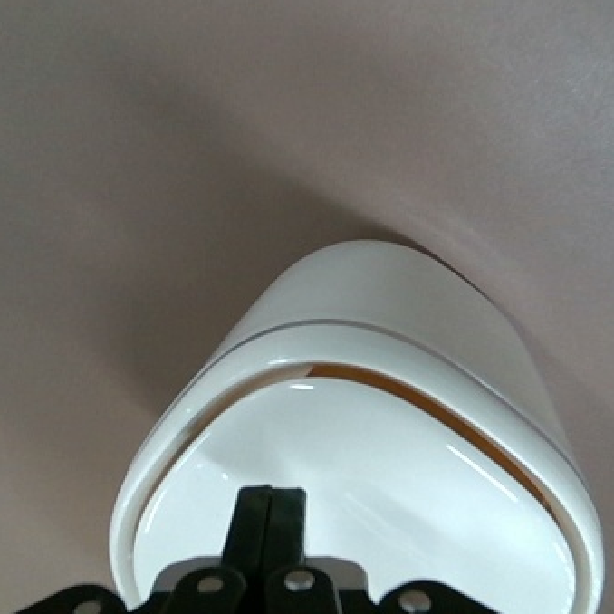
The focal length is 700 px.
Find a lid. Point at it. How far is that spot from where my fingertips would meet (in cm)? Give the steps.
Where the fingertips would meet: pixel (277, 509), depth ≈ 15.5 cm
Lid: pixel (361, 493), depth ≈ 18.4 cm
Forward = object depth − fingertip depth = 18.4 − 15.5 = 2.9 cm
Right of the fingertips ≈ 2.0 cm
Down from the fingertips ≈ 0.6 cm
Total distance = √(forward² + right² + down²) = √(2.9² + 2.0² + 0.6²) = 3.6 cm
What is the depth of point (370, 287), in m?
0.22
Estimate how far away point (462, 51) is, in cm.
27.5
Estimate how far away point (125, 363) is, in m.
0.34
